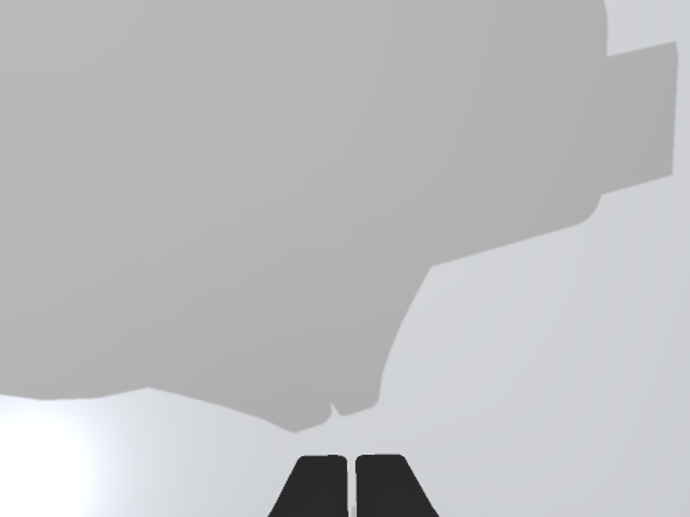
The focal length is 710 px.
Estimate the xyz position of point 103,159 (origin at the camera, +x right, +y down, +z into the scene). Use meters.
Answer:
(-0.030, -0.012, 0.086)

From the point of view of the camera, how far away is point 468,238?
106mm

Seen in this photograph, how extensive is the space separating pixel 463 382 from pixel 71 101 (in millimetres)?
68

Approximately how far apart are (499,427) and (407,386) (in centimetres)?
1.9

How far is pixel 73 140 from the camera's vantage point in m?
0.09

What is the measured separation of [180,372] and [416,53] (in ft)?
0.18

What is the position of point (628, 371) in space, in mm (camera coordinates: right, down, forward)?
(47, 19, 121)

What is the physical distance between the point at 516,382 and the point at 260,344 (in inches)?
1.67

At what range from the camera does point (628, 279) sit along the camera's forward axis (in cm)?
11.7

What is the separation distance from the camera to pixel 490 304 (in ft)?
0.36

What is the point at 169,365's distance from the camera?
0.308ft

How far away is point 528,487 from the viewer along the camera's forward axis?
0.12 m

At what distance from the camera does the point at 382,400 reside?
10.6 centimetres

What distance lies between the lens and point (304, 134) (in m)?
0.10

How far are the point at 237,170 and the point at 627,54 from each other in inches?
2.47

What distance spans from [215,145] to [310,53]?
0.057ft

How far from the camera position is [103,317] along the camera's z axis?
90 mm

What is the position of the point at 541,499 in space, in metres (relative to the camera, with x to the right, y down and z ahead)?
(0.032, 0.040, 0.119)
